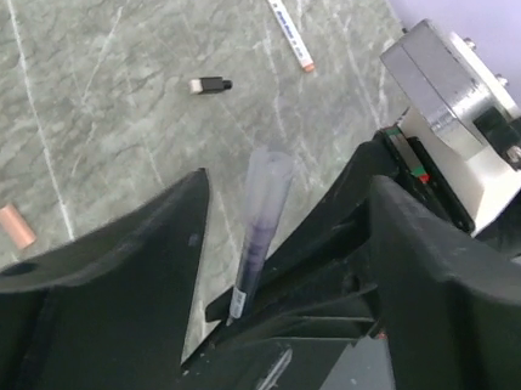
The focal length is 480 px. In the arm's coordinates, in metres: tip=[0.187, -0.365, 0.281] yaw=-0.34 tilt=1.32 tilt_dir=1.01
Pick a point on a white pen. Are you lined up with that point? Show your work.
White pen: at (279, 10)
Going straight down, the gripper lands at: (283, 186)
Error right in the image ≈ 0.164 m
Error up in the image ≈ 0.263 m
Image right, in the arm's axes = (cos(yaw), sin(yaw)) = (cos(-0.34), sin(-0.34)) = (0.943, -0.333)
Image up, in the arm's axes = (-sin(yaw), cos(yaw)) = (0.333, 0.943)
Move = error right × image right + error up × image up = 0.164 × (0.943, -0.333) + 0.263 × (0.333, 0.943) = (0.242, 0.193) m
Goal = tip + move = (0.187, -0.365) + (0.242, 0.193) = (0.429, -0.172) m
Length of the move = √(0.242² + 0.193²) = 0.310 m
Lined up (within 0.02 m)? 0.310 ≥ 0.02, so no
